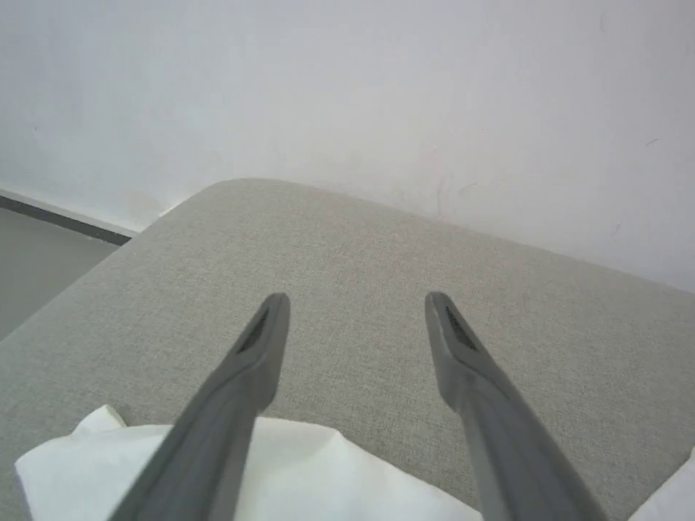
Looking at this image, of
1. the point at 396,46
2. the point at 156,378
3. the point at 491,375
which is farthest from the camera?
the point at 396,46

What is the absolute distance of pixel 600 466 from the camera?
0.700 ft

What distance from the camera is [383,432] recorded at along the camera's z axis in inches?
8.88

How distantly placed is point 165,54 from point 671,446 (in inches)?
29.62

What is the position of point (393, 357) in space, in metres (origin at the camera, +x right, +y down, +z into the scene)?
(0.035, 0.075, 0.273)

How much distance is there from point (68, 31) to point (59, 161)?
0.963 ft

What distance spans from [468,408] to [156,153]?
743 mm

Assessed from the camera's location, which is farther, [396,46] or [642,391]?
[396,46]

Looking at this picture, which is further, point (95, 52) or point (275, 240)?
point (95, 52)

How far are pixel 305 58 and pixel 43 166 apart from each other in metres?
0.672

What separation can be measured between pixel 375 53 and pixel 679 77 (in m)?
0.364

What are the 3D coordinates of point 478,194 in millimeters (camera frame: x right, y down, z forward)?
(199, -100, 528)

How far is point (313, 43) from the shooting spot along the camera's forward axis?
0.474 meters

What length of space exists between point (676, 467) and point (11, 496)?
393mm

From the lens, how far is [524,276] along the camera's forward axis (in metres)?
0.376

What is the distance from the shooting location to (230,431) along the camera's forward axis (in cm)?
6.7

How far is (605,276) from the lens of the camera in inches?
15.29

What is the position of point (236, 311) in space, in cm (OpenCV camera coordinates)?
(-9.2, 4.3, 30.0)

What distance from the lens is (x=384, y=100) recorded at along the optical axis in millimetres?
491

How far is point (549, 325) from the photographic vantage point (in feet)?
1.041

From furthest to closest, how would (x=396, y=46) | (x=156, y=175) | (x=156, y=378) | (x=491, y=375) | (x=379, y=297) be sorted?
(x=156, y=175), (x=396, y=46), (x=379, y=297), (x=156, y=378), (x=491, y=375)

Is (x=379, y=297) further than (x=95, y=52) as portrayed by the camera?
No

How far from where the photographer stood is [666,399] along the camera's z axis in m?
0.260
